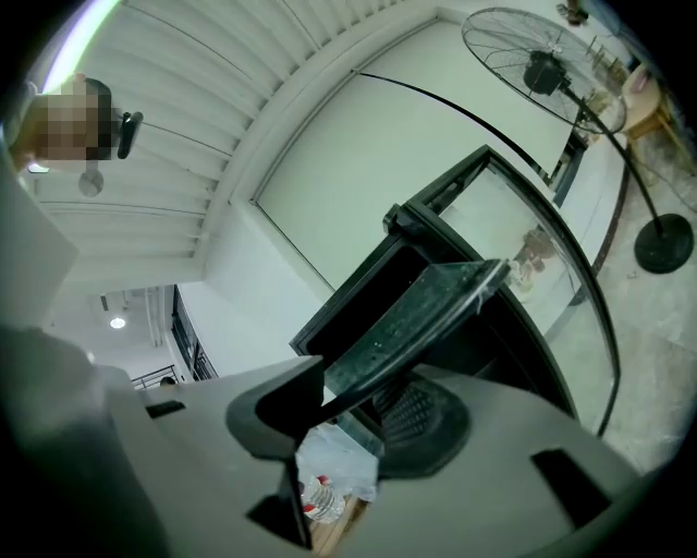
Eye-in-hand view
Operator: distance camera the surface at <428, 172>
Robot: 919 millimeters.
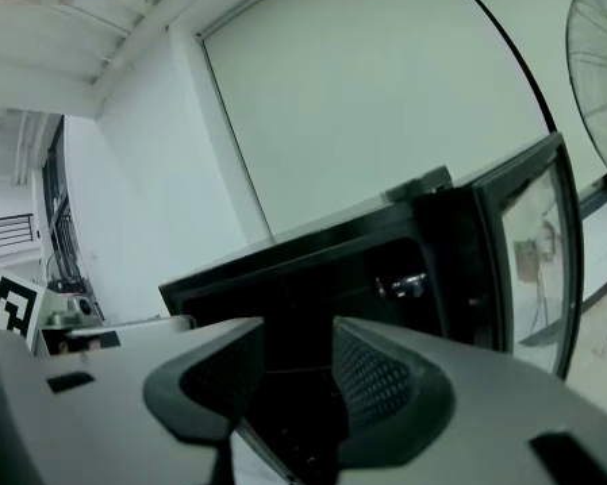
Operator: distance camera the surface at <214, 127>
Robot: 924 millimeters.
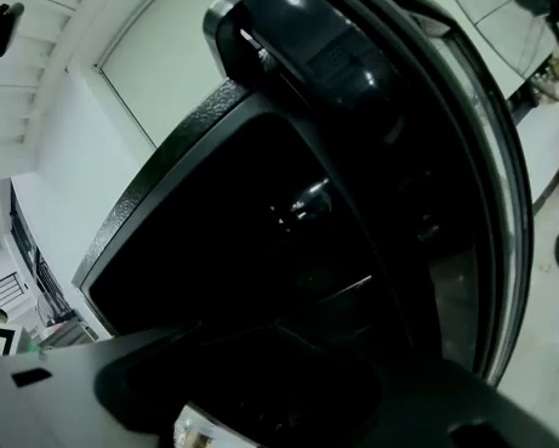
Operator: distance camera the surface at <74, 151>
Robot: 737 millimeters.
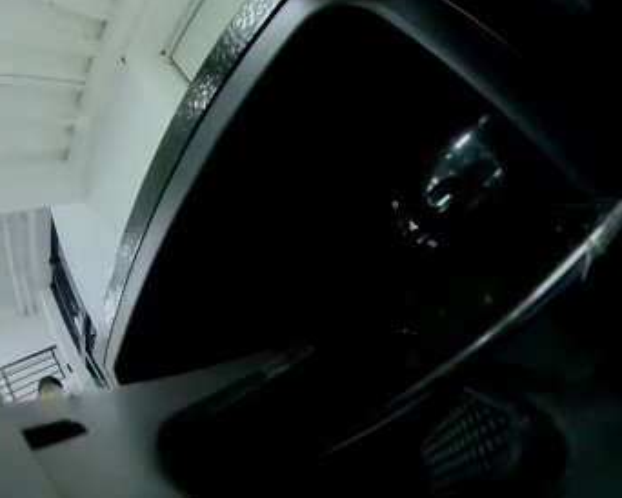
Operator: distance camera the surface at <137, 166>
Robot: 1337 millimeters.
